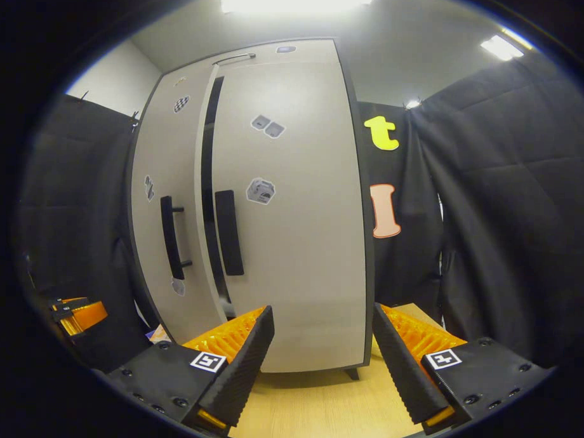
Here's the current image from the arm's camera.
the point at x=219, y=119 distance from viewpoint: 306 mm
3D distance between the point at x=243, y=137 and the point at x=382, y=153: 979 mm
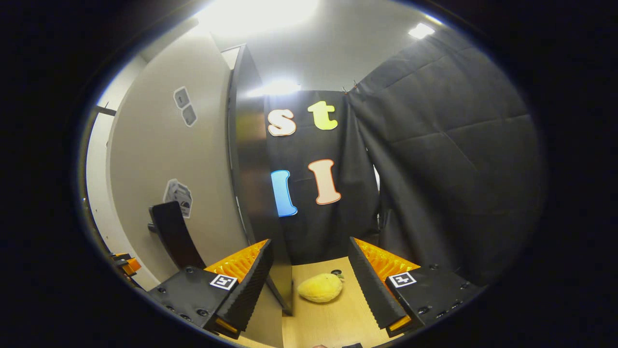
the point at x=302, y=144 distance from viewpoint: 989 mm
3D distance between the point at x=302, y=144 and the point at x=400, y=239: 930 mm
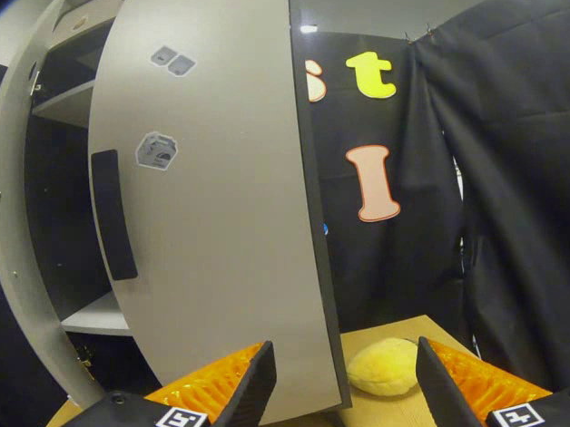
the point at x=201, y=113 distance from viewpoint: 289 mm
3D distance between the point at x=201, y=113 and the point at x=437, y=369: 317 mm
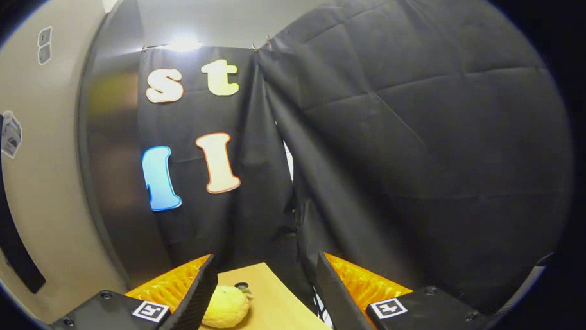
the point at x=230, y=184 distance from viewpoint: 938 mm
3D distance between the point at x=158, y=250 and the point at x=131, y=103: 443 mm
